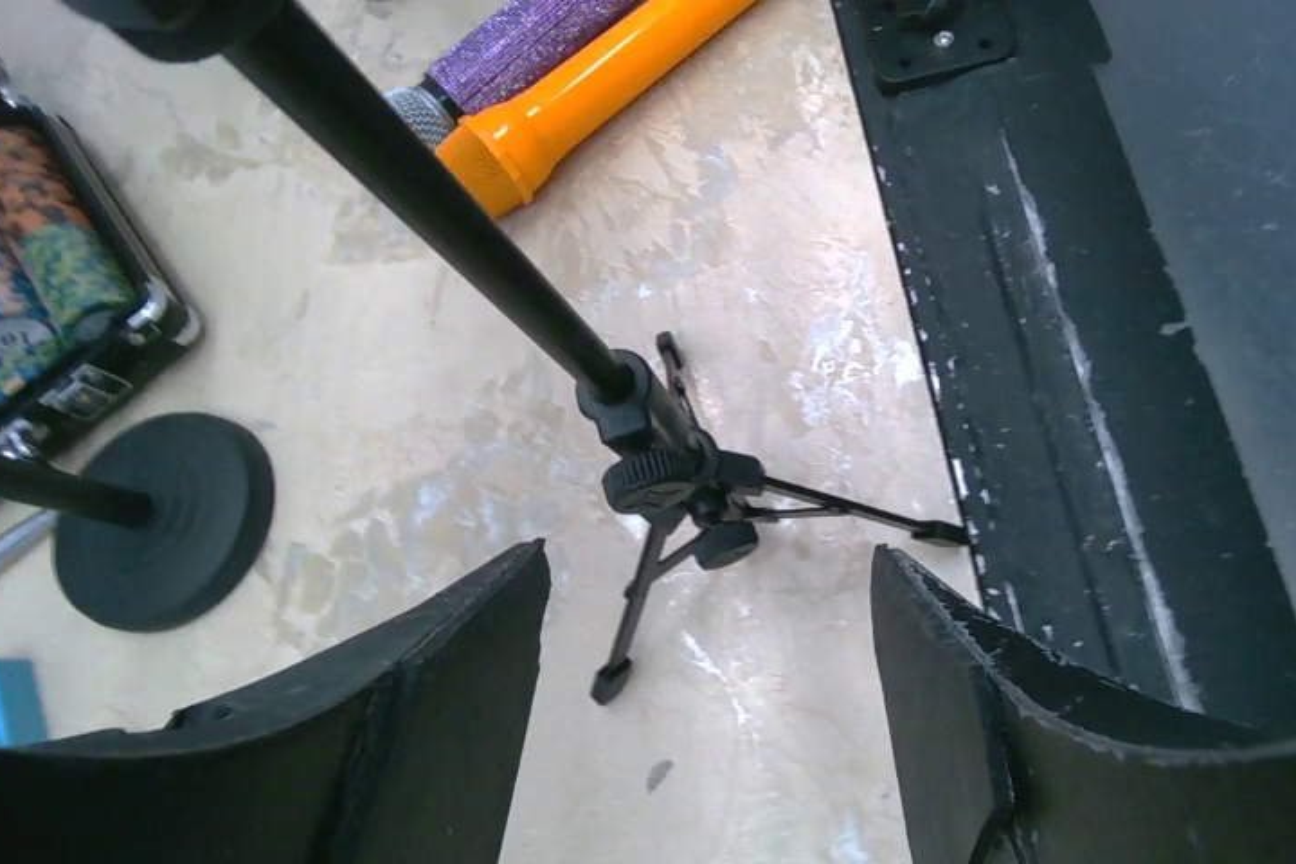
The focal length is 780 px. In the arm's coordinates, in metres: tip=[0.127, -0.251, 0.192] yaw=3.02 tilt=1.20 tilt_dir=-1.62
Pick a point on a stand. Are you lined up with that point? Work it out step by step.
Stand: pixel (677, 477)
Spot straight below the gripper: (800, 650)
Error right in the picture ~ -0.012 m
Error up in the picture ~ 0.026 m
Picture right, in the arm's axes = (cos(yaw), sin(yaw)) = (cos(3.02), sin(3.02)) = (-0.993, 0.121)
Picture up, in the arm's axes = (-sin(yaw), cos(yaw)) = (-0.121, -0.993)
Move = error right * picture right + error up * picture up = -0.012 * (-0.993, 0.121) + 0.026 * (-0.121, -0.993) = (0.009, -0.027) m
New position = tip + move = (0.127, -0.251) + (0.009, -0.027) = (0.136, -0.278) m
Distance to move = sqrt(0.009**2 + (-0.027)**2) = 0.028 m
Lined up (within 0.02 m)? 0.028 >= 0.02, so no
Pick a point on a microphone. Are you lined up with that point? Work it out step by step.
Microphone: pixel (501, 152)
Spot straight below the gripper: (800, 650)
Error right in the picture ~ -0.137 m
Error up in the picture ~ 0.232 m
Picture right, in the arm's axes = (cos(yaw), sin(yaw)) = (cos(3.02), sin(3.02)) = (-0.993, 0.121)
Picture up, in the arm's axes = (-sin(yaw), cos(yaw)) = (-0.121, -0.993)
Move = error right * picture right + error up * picture up = -0.137 * (-0.993, 0.121) + 0.232 * (-0.121, -0.993) = (0.108, -0.247) m
New position = tip + move = (0.127, -0.251) + (0.108, -0.247) = (0.235, -0.498) m
Distance to move = sqrt(0.108**2 + (-0.247)**2) = 0.270 m
Lined up (within 0.02 m)? 0.270 >= 0.02, so no
